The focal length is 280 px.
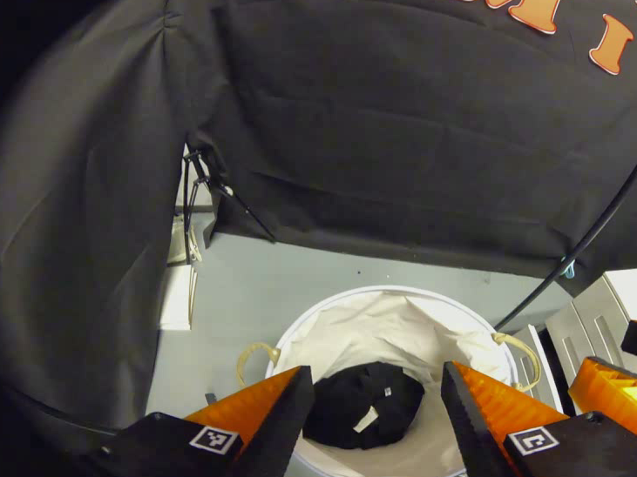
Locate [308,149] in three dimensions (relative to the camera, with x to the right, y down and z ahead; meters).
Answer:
(-0.038, -0.287, 0.760)

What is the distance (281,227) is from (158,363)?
68.6 cm

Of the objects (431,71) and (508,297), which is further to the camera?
(508,297)

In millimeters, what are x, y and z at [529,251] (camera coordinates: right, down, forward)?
(794, 47, 838)

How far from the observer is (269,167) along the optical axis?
2.728 feet

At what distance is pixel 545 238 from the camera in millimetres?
762

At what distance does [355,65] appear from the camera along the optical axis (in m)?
0.55

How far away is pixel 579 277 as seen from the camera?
2.436 feet

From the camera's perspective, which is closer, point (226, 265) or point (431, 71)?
point (431, 71)

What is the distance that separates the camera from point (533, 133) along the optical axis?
1.760 feet

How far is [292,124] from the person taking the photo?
0.71m

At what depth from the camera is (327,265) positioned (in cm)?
99.9

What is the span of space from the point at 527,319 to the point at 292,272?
0.90 m

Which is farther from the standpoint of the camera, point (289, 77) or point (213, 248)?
point (213, 248)

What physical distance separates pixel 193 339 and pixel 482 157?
40.88 inches

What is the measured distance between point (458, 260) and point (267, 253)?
2.400 ft

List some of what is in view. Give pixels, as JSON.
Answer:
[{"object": "round white laundry hamper", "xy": [379, 302]}, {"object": "black clothes", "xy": [363, 405]}]

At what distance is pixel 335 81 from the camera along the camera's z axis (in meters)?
0.59
